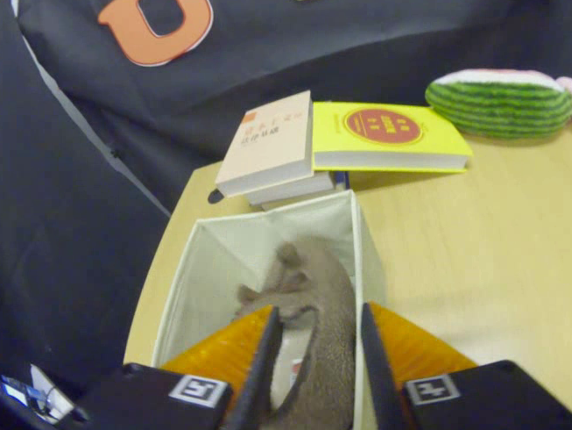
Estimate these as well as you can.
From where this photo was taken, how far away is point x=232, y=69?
It's roughly 0.651 m from the lens.
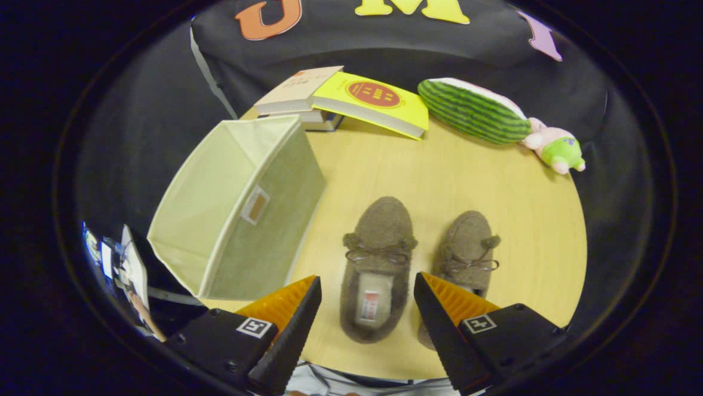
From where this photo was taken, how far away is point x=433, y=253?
It's roughly 0.277 m from the lens.
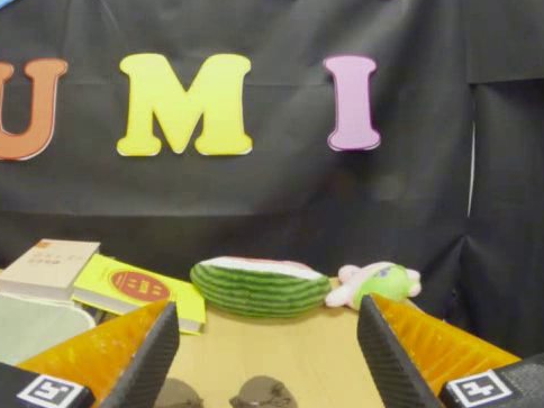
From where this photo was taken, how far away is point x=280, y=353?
It's roughly 0.665 m from the lens.
